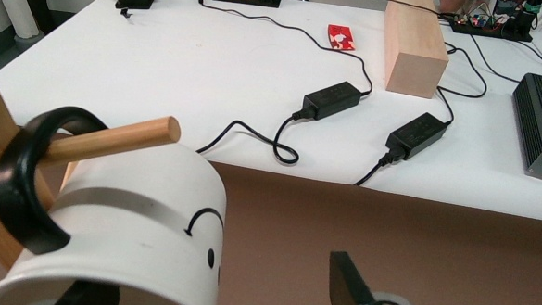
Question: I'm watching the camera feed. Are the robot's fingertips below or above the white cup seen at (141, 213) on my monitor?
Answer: below

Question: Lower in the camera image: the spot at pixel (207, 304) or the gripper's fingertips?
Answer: the spot at pixel (207, 304)

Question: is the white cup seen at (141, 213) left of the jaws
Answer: yes

